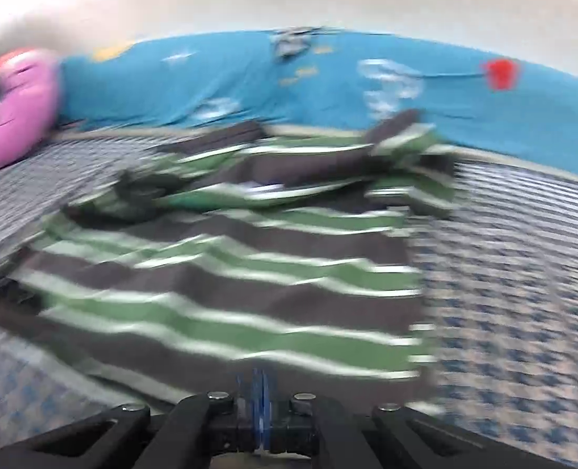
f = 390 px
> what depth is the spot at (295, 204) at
It's 397 mm away.
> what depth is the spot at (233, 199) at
It's 383 mm away.
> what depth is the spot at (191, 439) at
It's 70 mm away.
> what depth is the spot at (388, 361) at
It's 232 mm away.
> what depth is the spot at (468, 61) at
It's 514 mm away.
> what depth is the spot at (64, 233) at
It's 370 mm away.
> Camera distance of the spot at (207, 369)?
About 229 mm from the camera.
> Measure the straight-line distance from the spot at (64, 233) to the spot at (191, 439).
~376 mm
